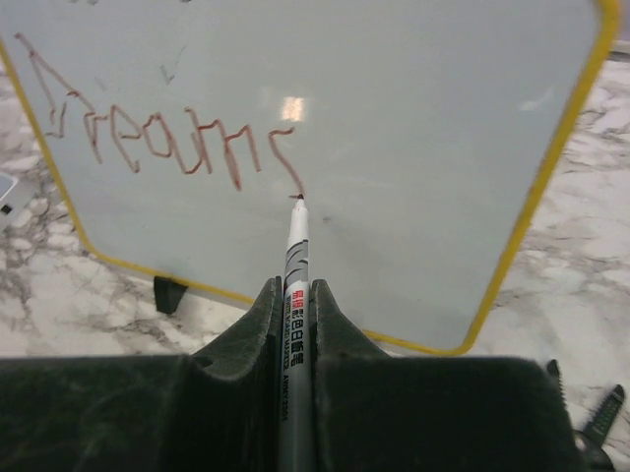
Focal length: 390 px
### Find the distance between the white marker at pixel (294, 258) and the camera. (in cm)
The white marker at pixel (294, 258) sits about 15.0 cm away.

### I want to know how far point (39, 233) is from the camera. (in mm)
I'd estimate 355 mm.

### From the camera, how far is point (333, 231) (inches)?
Somewhere near 8.5 in.

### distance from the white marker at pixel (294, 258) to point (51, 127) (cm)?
approx 20.1 cm

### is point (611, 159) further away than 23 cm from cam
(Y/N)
Y

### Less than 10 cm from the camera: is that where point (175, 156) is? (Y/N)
N

